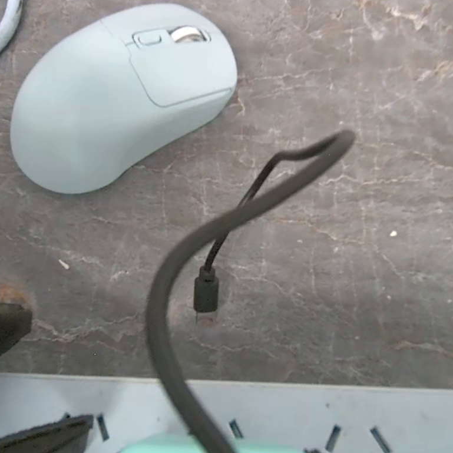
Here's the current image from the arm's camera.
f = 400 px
longest dimension the pale blue wireless mouse seen at (136,80)
(in cm) Reply in plain English.
Answer:
Along its longest axis, the pale blue wireless mouse seen at (136,80) measures 10.9 cm.
